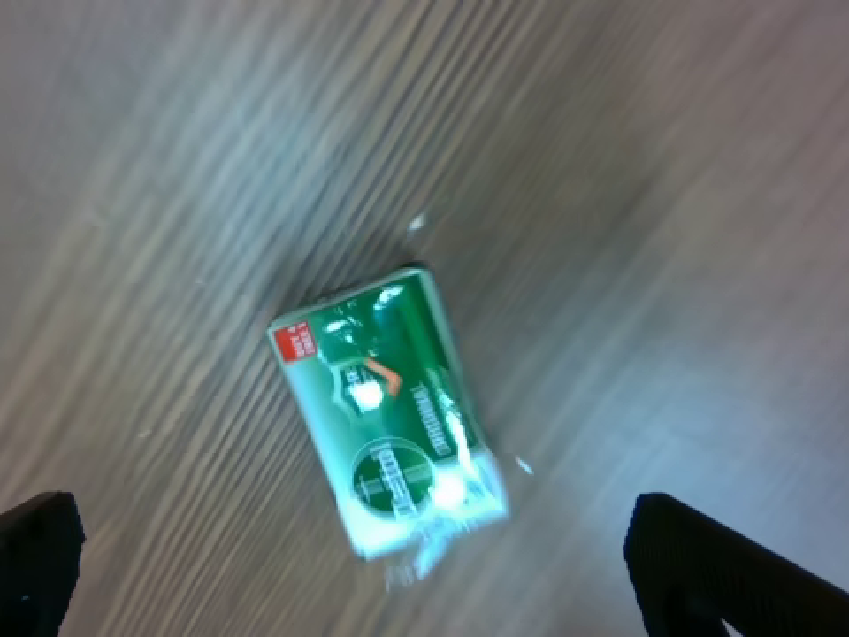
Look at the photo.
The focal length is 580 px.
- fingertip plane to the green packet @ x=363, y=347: 89 millimeters
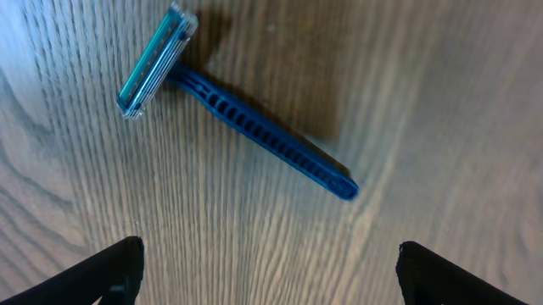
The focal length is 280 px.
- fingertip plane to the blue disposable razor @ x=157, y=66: 26 millimeters
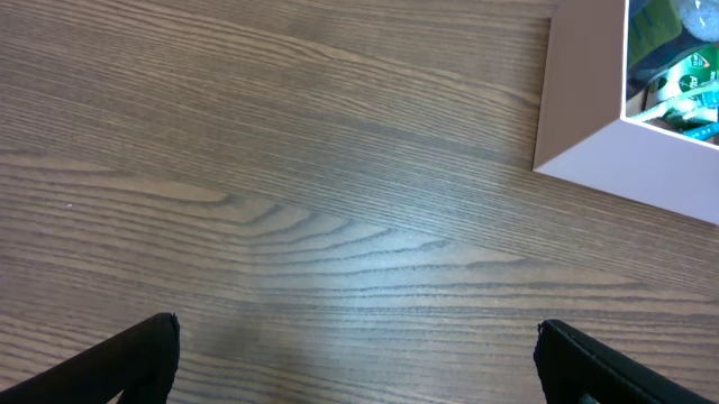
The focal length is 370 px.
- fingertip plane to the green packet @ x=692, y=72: 299 millimeters
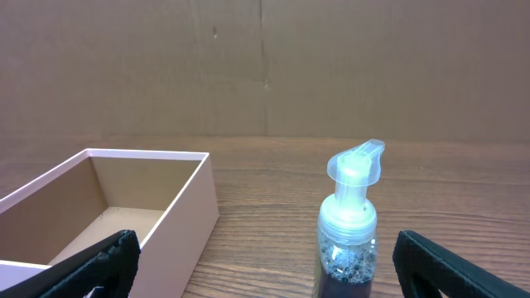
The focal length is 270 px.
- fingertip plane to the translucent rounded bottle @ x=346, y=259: 65 millimeters
